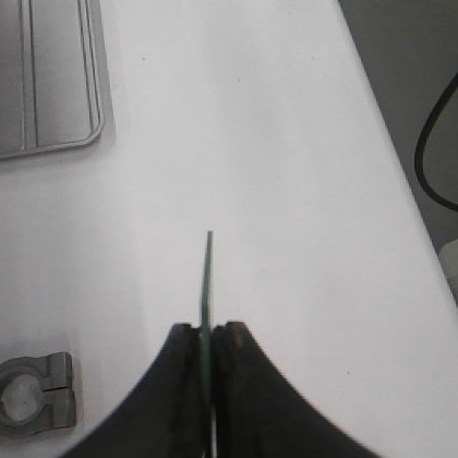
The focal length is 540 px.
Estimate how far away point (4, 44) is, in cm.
38.3
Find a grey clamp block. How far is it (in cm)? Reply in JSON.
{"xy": [46, 406], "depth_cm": 27.9}
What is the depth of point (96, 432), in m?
0.072
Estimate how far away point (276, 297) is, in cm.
30.8
